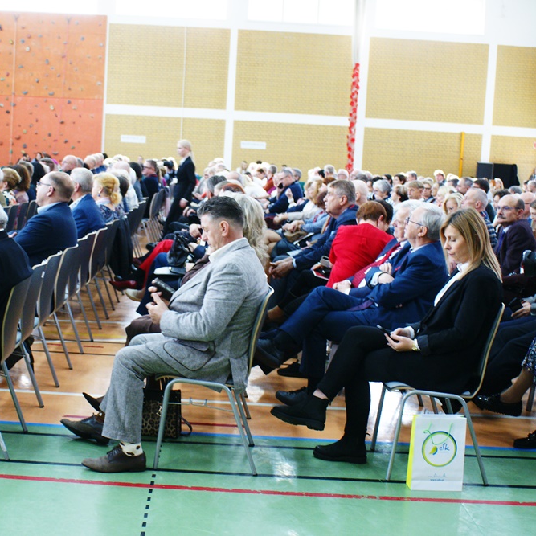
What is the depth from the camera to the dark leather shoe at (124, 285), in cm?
872.6
